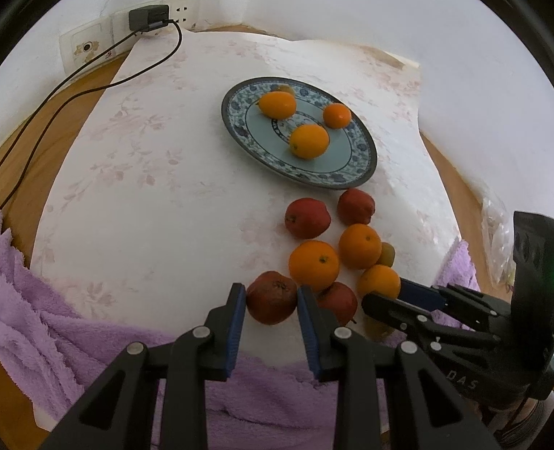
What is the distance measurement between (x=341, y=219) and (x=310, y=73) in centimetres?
28.3

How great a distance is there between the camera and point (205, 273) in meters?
0.14

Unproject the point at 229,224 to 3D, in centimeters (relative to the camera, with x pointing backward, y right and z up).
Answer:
(-16.1, -3.5, 0.1)

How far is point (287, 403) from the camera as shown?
10.3 cm

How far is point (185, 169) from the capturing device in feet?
0.56

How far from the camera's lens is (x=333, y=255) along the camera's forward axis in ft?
0.47

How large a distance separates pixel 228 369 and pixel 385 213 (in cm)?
21.4

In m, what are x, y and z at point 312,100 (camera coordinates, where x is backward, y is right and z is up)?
(-0.256, 0.048, 0.164)

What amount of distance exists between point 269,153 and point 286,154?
17mm

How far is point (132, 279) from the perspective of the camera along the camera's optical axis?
124 millimetres

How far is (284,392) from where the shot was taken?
0.351 ft

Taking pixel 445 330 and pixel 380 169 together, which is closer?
pixel 445 330

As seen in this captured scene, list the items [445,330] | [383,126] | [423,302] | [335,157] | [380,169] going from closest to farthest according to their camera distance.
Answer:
[445,330], [423,302], [335,157], [380,169], [383,126]

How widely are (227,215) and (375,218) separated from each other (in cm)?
14.5

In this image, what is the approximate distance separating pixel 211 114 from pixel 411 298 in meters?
0.26

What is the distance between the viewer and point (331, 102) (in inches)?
10.16

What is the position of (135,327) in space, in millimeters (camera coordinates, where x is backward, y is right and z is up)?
(-108, -90, -65)

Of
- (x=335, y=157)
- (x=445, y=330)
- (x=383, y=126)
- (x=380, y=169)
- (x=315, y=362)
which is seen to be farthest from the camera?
(x=383, y=126)

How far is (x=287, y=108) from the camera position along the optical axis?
0.20 m

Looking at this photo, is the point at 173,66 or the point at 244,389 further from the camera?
the point at 173,66

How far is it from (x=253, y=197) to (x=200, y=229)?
50 mm

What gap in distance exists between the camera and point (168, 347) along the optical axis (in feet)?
0.22

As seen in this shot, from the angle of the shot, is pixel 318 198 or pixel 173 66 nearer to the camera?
pixel 318 198
